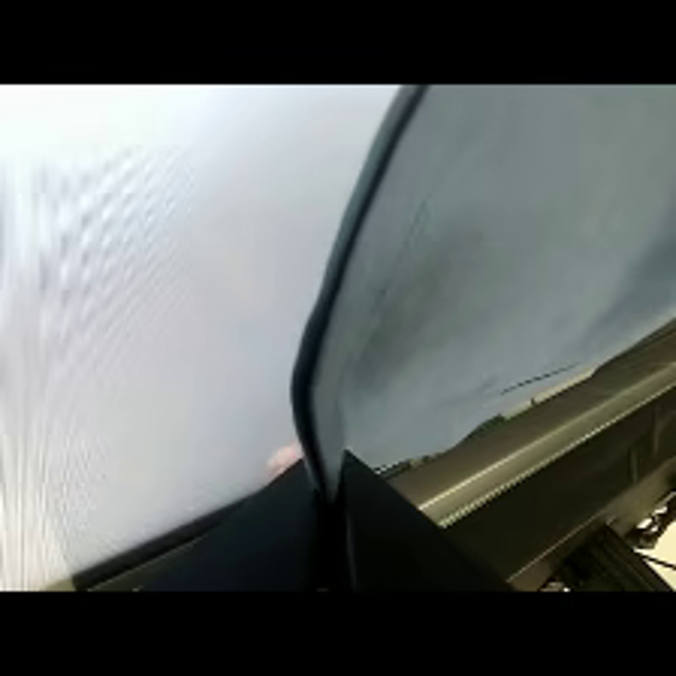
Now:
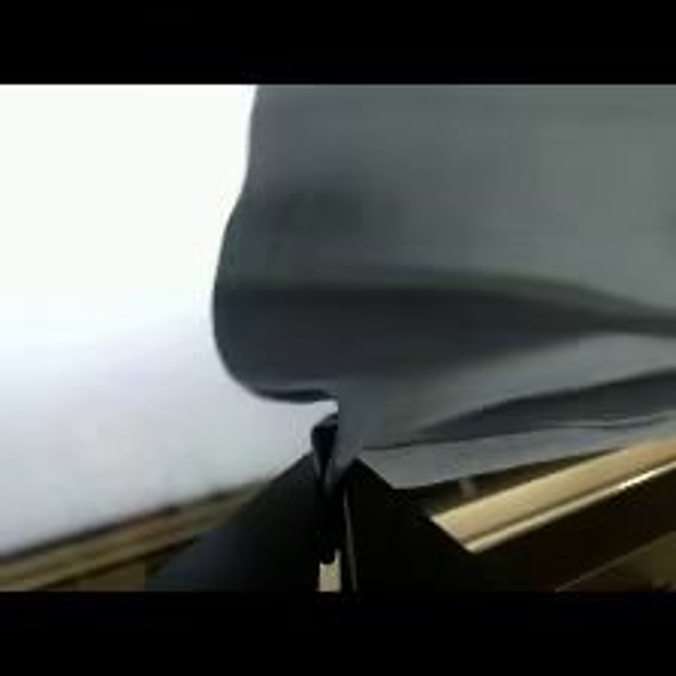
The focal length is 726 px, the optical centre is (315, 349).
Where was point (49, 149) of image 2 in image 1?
out of view
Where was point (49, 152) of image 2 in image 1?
out of view
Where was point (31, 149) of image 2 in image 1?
out of view
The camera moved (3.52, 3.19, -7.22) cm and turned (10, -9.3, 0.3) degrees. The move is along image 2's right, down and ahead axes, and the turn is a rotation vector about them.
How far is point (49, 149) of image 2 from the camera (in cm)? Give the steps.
Same point in image 1: out of view, so can't triangulate
Estimated depth ≈ 15.8 cm
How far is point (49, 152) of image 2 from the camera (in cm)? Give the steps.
Same point in image 1: out of view, so can't triangulate
Estimated depth ≈ 15.8 cm
